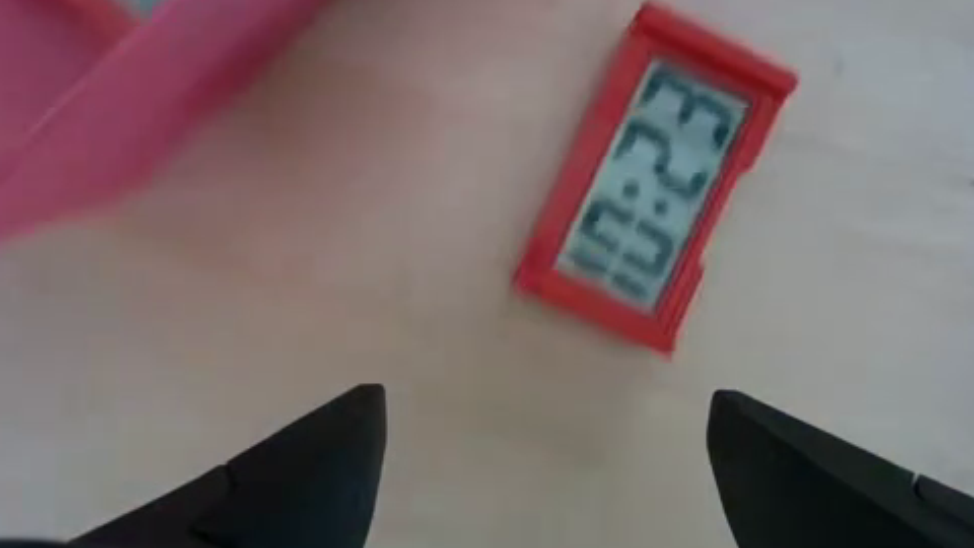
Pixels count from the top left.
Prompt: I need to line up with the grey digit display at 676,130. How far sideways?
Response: Right: 3.1 centimetres.

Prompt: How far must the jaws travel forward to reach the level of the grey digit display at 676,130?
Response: 4.6 centimetres.

